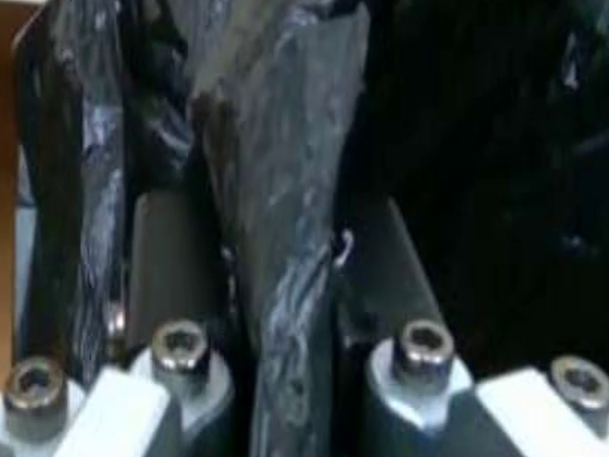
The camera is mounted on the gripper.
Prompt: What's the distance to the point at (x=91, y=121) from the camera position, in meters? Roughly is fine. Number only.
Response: 0.13

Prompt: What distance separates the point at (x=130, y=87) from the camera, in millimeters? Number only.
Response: 128

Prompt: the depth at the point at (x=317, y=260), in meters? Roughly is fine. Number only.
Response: 0.10

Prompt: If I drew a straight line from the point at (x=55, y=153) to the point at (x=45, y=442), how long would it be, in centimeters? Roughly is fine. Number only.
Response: 6

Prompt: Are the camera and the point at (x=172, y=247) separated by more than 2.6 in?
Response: yes

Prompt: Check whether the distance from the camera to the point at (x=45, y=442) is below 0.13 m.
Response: yes

